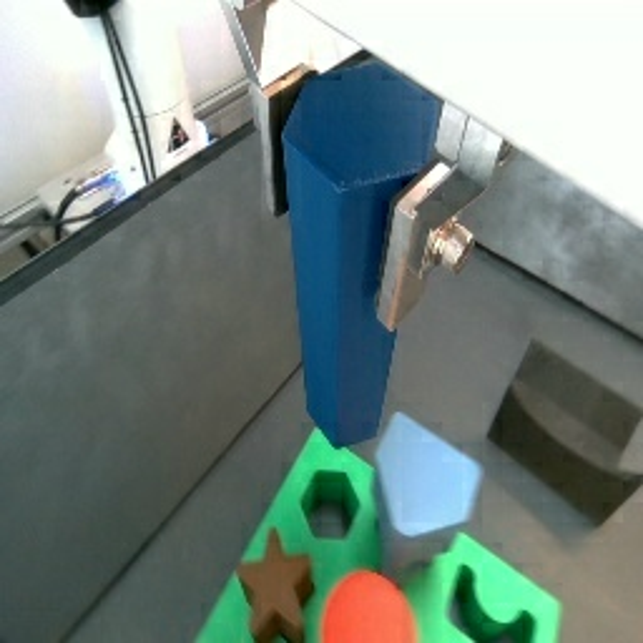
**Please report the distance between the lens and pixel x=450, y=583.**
31.6 cm.

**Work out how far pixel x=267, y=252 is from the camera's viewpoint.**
47.2 cm.

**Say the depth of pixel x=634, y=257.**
50.7 cm.

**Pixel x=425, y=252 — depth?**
11.7 cm.

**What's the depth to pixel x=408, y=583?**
31.6 cm.

